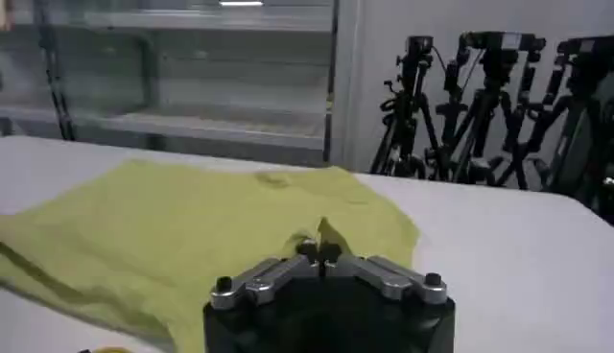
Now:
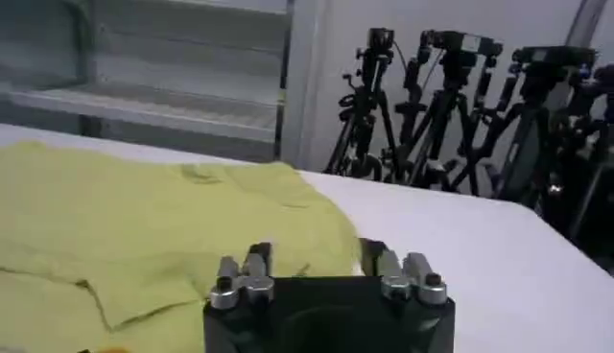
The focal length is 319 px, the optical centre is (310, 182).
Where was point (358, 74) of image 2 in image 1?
[398, 79]
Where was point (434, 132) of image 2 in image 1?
[476, 131]
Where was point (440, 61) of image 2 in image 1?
[480, 61]
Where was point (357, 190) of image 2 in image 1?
[409, 188]
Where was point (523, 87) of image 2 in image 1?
[570, 80]
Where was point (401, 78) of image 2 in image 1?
[441, 80]
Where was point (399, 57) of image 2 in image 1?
[438, 60]
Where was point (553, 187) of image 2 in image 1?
[608, 179]
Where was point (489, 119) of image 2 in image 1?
[535, 113]
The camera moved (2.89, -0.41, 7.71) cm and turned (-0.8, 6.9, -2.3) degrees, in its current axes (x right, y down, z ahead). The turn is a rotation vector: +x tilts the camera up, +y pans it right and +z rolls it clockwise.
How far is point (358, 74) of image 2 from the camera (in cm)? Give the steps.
Same point in image 1: (398, 79)
Lens distortion: small
Corrected for the turn = (398, 79) rotated by (0.8, -6.9, 2.3) degrees = (362, 80)
Disparity in y = 80 − 74 = 6 px, too small to triangulate
Estimated depth ≈ 106.0 cm
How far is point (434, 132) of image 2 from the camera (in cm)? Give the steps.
Same point in image 1: (476, 131)
Lens distortion: small
Corrected for the turn = (476, 131) rotated by (0.8, -6.9, 2.3) degrees = (432, 135)
Disparity in y = 135 − 132 = 3 px, too small to triangulate
Estimated depth ≈ 106.2 cm
